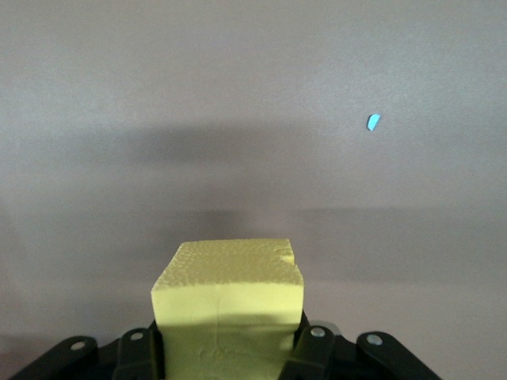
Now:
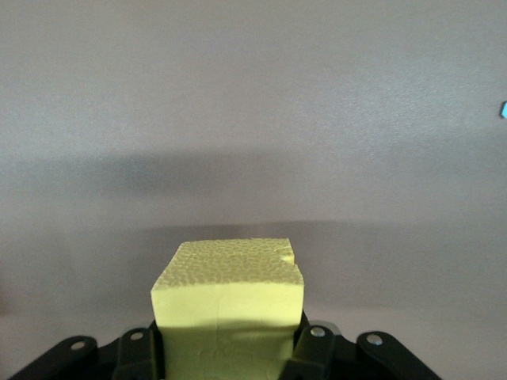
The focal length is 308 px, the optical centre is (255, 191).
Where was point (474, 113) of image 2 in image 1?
[345, 124]
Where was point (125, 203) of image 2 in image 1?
[59, 195]
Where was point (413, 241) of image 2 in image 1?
[296, 234]
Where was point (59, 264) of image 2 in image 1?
[10, 244]
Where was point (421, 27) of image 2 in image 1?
[296, 47]
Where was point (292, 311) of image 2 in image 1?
moved
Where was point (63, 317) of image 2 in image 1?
[17, 286]
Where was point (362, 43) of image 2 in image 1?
[246, 62]
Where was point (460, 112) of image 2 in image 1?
[333, 123]
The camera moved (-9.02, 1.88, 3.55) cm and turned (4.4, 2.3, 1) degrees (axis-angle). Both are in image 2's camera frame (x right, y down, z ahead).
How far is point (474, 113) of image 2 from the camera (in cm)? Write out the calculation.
Same point in image 1: (345, 124)
Lens distortion: small
With the camera's turn undone = (345, 124) rotated by (-4.4, -2.3, -1) degrees = (330, 148)
Parallax in x = 330 - 474 = -144 px
Pixels from centre = 330 - 255 = 75 px
Depth = (focal length * move right - pixels from centre * move ahead) / parallax = (308 * (-9.02) - 75 * 3.55) / (-144) = (-2778.16 - 266.25) / (-144) = -3044.41 / (-144) = 21.1 cm
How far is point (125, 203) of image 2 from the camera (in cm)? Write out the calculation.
Same point in image 1: (59, 195)
Lens distortion: small
With the camera's turn undone = (59, 195) rotated by (-4.4, -2.3, -1) degrees = (41, 223)
Parallax in x = 41 - 125 = -84 px
Pixels from centre = 41 - 255 = -214 px
Depth = (focal length * move right - pixels from centre * move ahead) / parallax = (308 * (-9.02) - (-214) * 3.55) / (-84) = (-2778.16 - (-759.7)) / (-84) = -2018.46 / (-84) = 24.0 cm
